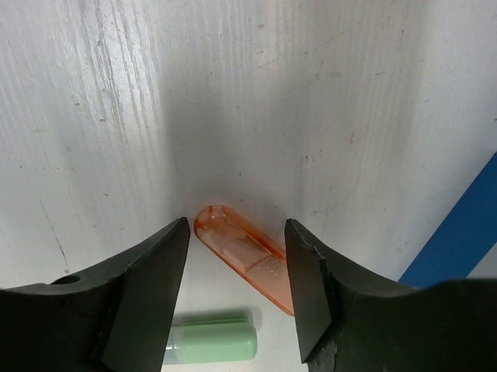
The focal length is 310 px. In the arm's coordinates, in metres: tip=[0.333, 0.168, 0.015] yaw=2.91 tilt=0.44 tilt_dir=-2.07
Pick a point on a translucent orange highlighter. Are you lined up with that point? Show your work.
Translucent orange highlighter: pixel (238, 243)
Where the gripper would land: (235, 224)
Error right in the picture ≈ 0.001 m
Error up in the picture ≈ -0.008 m
Picture right, in the arm's axes = (cos(yaw), sin(yaw)) = (cos(2.91), sin(2.91)) = (-0.973, 0.230)
Picture up, in the arm's axes = (-sin(yaw), cos(yaw)) = (-0.230, -0.973)
Move = error right × picture right + error up × picture up = 0.001 × (-0.973, 0.230) + (-0.008) × (-0.230, -0.973) = (0.001, 0.008) m
Goal = tip + move = (0.333, 0.168) + (0.001, 0.008) = (0.334, 0.176) m
Distance to move = √(0.001² + 0.008²) = 0.008 m
Lined up (within 0.02 m)? 0.008 < 0.02, so yes
